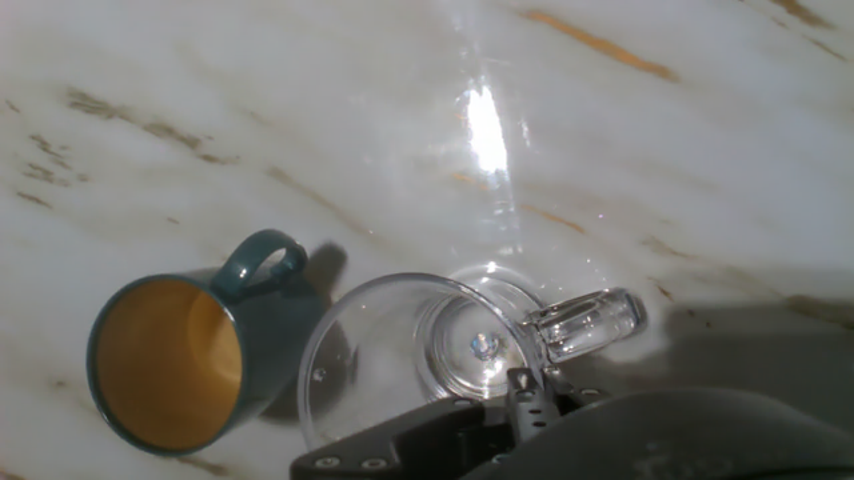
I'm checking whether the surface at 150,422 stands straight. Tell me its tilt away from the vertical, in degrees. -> 0
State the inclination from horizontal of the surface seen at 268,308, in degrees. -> 88
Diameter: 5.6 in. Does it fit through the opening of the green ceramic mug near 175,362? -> no
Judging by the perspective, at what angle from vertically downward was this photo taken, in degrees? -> 13
